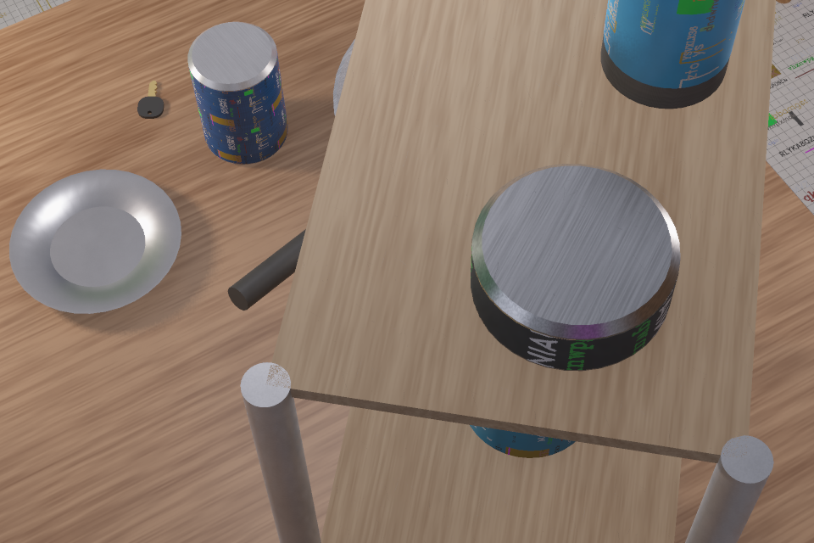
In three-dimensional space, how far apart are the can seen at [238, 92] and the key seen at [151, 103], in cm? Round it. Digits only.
15
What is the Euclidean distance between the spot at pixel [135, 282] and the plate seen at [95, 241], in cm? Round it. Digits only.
6
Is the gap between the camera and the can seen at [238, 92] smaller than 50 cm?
No
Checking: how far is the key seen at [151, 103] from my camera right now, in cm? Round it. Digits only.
130
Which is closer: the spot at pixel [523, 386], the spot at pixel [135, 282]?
spot at pixel [523, 386]
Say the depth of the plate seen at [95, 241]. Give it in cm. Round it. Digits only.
122
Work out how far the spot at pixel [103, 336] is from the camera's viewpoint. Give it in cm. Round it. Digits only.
118
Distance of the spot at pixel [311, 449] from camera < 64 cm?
No
